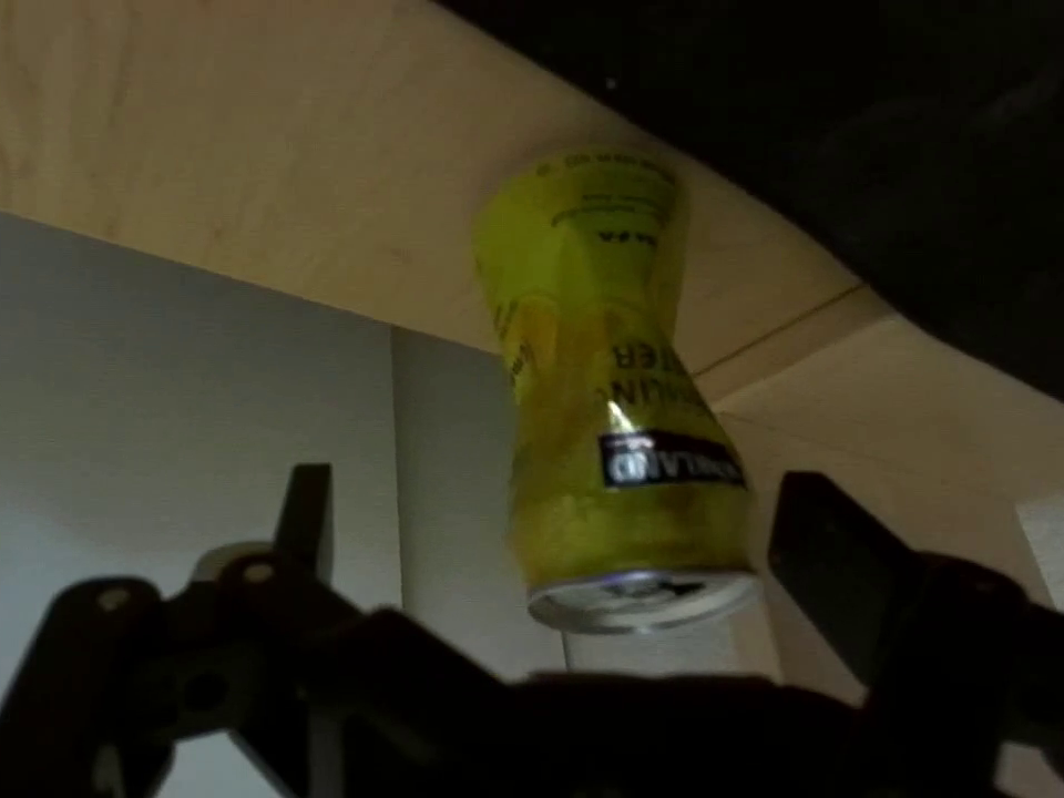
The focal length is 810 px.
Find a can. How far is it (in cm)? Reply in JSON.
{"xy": [614, 334], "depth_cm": 19.5}
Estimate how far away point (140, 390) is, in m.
0.564
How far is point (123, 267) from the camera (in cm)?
57.4
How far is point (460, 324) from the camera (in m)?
0.307
